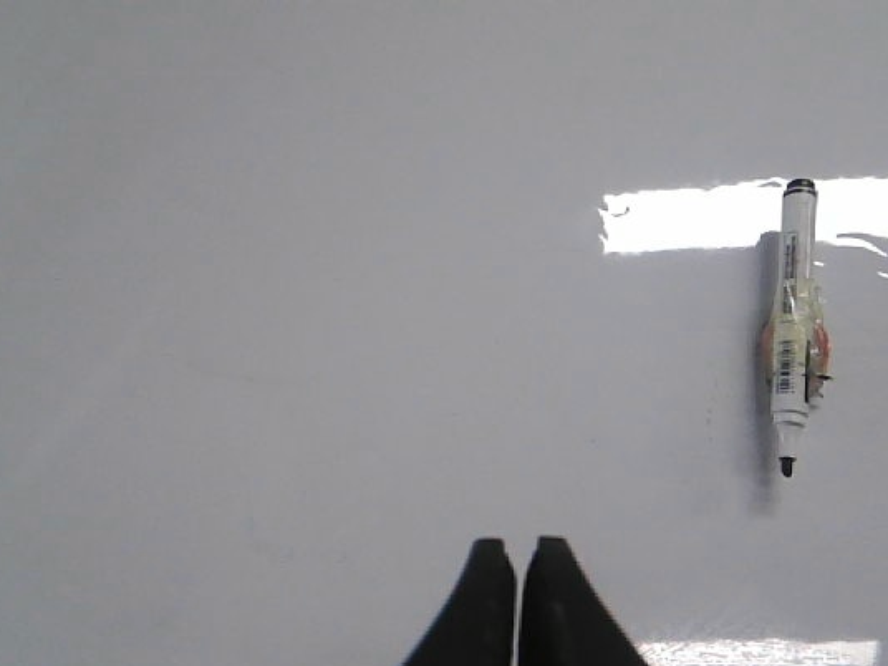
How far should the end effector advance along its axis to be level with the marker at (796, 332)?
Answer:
23.0 centimetres
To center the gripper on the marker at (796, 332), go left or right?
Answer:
Right
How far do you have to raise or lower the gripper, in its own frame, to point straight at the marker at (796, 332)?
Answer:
Down 3.7 centimetres
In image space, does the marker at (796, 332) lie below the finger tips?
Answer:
No
